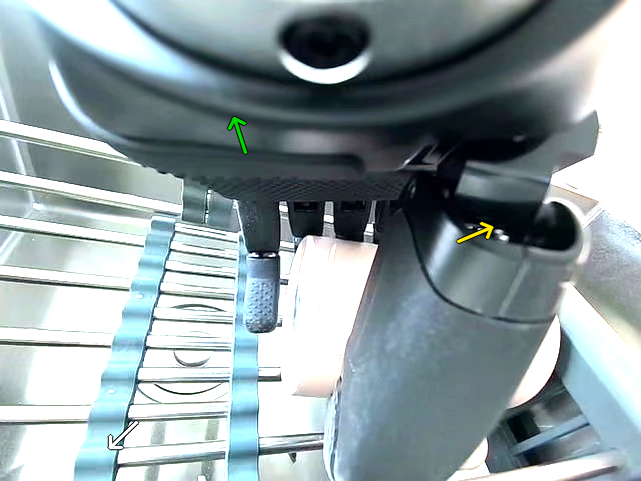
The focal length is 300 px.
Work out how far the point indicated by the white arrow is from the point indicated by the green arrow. 0.141 m.
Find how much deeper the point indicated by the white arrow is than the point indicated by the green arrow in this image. 0.069 m.
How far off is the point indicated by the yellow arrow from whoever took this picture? 0.064 m.
